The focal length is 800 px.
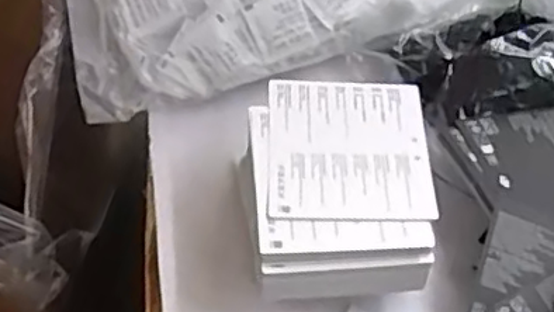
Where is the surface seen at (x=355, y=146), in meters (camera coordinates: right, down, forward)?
(0.045, -0.005, 0.458)

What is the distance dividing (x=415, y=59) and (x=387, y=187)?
0.501 feet

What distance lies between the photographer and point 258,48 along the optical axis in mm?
541

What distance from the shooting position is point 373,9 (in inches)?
21.83

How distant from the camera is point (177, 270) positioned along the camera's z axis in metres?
0.473

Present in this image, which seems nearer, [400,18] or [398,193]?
[398,193]

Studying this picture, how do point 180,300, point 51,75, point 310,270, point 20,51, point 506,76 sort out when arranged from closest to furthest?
point 310,270 < point 180,300 < point 506,76 < point 51,75 < point 20,51

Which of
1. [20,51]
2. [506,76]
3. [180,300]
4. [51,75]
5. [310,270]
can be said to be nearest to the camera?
[310,270]

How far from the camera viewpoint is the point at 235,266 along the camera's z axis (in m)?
0.480

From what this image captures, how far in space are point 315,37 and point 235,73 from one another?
2.44 inches

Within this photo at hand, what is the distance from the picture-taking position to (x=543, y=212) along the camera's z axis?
463mm

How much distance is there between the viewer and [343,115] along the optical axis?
47.3 centimetres

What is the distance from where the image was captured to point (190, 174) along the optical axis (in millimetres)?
514

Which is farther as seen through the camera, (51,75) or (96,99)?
(51,75)

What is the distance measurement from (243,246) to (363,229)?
0.099 m

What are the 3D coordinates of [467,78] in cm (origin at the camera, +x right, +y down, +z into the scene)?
(13.1, -5.4, 54.2)

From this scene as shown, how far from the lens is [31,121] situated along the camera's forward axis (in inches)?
30.82

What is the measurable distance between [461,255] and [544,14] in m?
0.223

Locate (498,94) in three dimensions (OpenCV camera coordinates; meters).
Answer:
(0.151, -0.042, 0.533)

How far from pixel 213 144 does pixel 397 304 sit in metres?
0.161

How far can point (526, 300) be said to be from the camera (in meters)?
0.435

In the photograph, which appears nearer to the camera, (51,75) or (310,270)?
(310,270)

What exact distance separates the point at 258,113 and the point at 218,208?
2.85 inches
